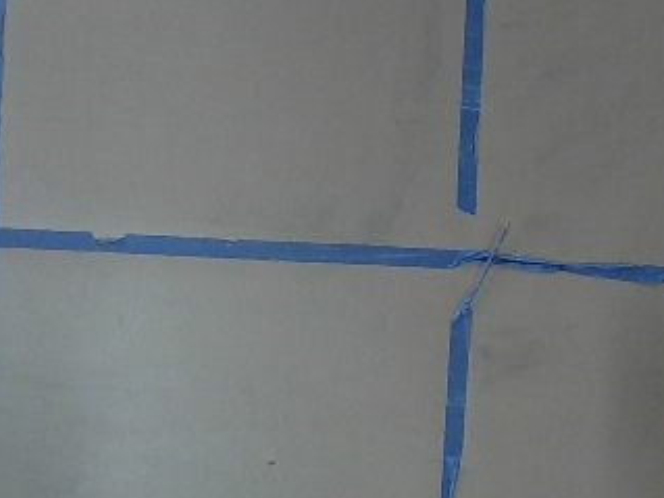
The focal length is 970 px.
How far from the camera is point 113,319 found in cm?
50.7

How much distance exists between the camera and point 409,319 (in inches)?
19.55

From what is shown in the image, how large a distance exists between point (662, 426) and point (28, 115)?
14.32 inches

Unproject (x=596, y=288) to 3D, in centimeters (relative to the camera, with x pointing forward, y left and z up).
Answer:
(48.9, -13.6, -2.0)

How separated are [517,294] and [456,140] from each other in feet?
0.279

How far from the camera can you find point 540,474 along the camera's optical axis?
1.616 ft

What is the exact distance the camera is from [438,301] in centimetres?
49.5

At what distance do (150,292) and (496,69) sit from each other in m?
0.211

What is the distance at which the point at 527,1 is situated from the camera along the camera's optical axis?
490mm

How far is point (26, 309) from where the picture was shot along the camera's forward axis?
510mm

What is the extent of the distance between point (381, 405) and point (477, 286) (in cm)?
7.9

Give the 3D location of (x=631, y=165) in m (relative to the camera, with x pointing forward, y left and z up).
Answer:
(0.487, -0.154, 0.043)

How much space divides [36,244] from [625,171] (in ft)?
1.001

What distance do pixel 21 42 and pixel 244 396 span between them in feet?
0.703

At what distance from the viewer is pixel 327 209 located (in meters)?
0.499

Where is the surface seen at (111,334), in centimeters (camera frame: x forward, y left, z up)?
(50.7, 11.3, -4.4)

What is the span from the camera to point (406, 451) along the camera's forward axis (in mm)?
497

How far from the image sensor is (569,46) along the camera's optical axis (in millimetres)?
489
